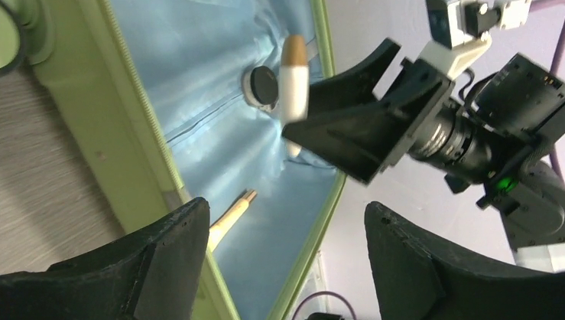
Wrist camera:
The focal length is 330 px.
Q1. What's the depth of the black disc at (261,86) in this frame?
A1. Roughly 531 mm from the viewpoint.

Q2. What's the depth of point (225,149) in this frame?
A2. Roughly 470 mm from the viewpoint.

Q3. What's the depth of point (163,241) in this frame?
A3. Roughly 95 mm from the viewpoint.

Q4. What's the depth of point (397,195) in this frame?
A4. Roughly 700 mm from the viewpoint.

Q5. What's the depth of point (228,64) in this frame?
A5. Roughly 468 mm from the viewpoint.

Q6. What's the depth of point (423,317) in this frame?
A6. Roughly 81 mm from the viewpoint.

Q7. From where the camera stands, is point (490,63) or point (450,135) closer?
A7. Point (450,135) is closer to the camera.

